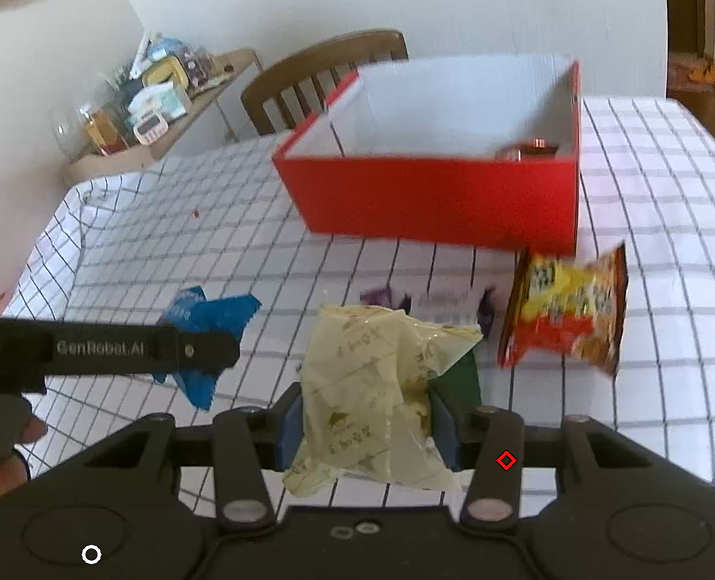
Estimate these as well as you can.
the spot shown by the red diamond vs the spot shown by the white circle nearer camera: the spot shown by the white circle
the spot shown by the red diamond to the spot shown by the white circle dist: 72 millimetres
